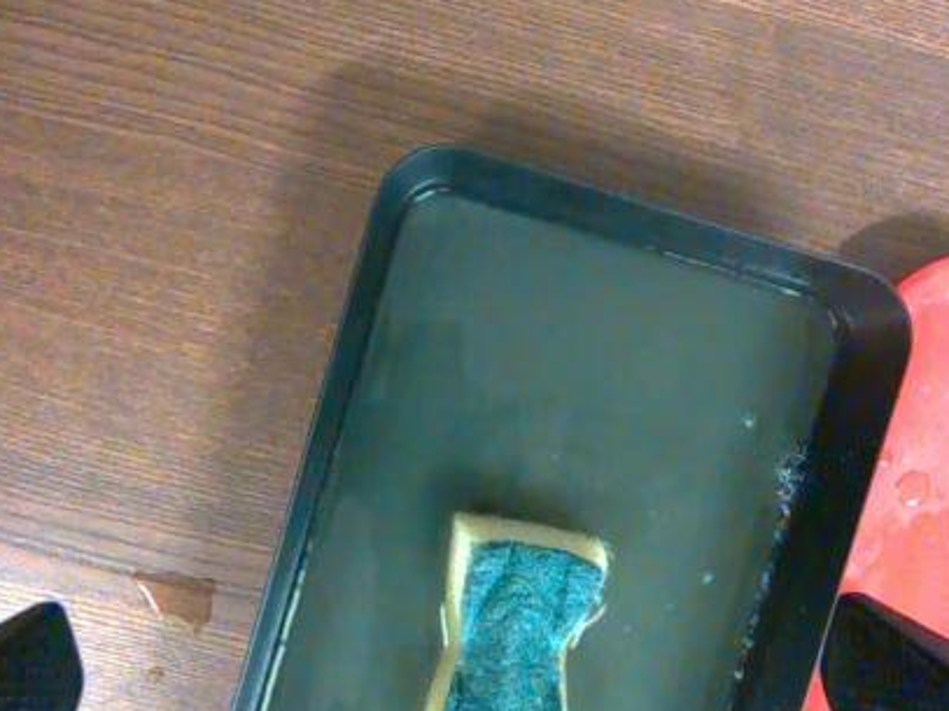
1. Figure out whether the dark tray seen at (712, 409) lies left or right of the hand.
Right.
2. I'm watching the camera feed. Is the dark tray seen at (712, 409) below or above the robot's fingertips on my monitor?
Above.
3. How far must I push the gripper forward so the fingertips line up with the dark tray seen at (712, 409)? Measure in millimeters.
About 186mm.
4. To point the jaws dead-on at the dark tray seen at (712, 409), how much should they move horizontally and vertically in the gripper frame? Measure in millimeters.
Right by 99mm and down by 69mm.
